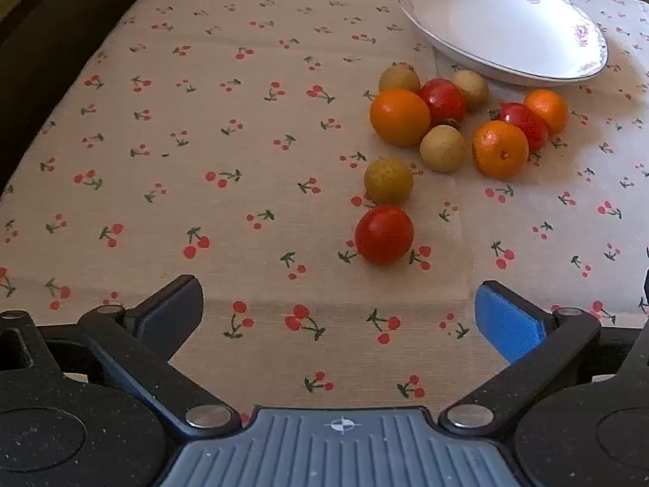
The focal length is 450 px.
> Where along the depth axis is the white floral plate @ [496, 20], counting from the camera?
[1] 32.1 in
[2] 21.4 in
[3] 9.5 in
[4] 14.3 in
[4] 14.3 in
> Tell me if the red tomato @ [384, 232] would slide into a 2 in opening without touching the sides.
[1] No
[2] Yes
[2] Yes
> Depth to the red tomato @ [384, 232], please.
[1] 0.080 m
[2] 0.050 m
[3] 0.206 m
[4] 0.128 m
[3] 0.206 m
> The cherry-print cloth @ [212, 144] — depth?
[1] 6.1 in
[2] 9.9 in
[2] 9.9 in
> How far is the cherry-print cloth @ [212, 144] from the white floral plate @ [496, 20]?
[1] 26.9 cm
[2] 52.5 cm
[1] 26.9 cm
